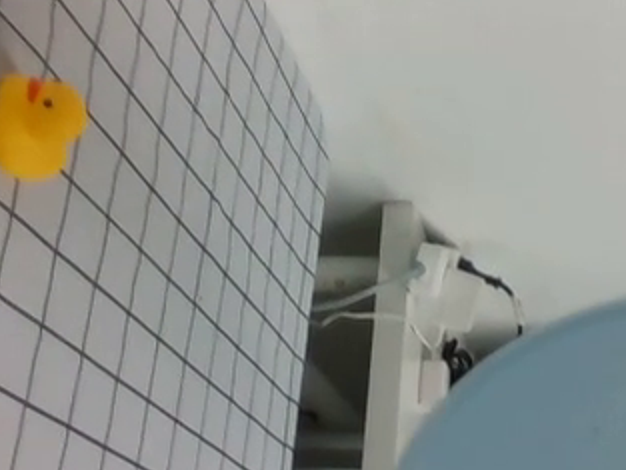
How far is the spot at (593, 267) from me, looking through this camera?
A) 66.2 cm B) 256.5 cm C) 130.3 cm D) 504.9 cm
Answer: C
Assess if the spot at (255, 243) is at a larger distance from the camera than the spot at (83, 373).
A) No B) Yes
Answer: B
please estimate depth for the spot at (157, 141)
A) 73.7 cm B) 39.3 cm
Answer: A
